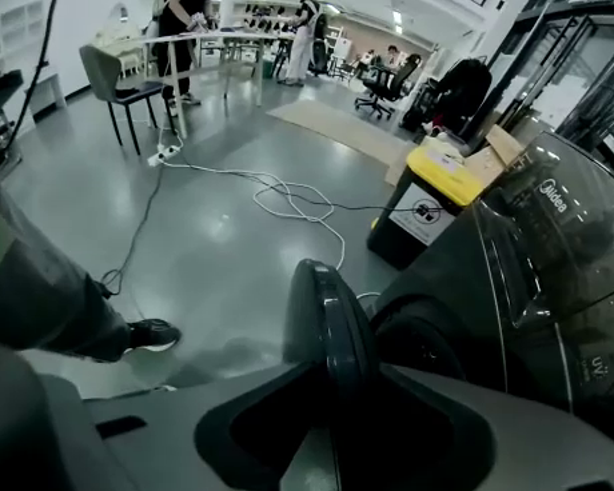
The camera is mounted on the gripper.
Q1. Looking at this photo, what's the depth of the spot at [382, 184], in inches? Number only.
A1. 62.0

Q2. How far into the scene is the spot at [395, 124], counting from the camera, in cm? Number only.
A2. 288.1

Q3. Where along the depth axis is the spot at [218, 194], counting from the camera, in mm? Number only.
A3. 1171

